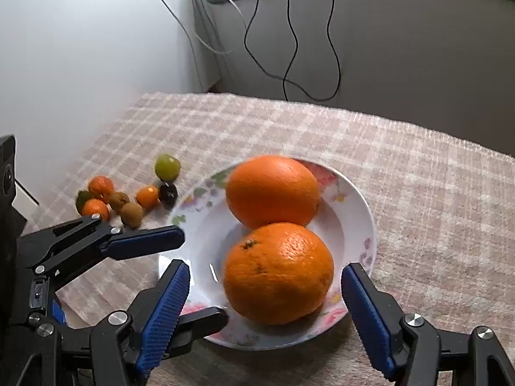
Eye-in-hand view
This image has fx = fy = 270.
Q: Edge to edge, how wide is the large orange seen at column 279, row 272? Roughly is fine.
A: 0.07 meters
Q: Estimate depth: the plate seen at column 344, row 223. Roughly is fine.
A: 0.21 meters
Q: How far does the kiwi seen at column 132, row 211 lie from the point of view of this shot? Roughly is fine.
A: 0.27 meters
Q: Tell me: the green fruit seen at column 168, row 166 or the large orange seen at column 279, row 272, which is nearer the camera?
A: the large orange
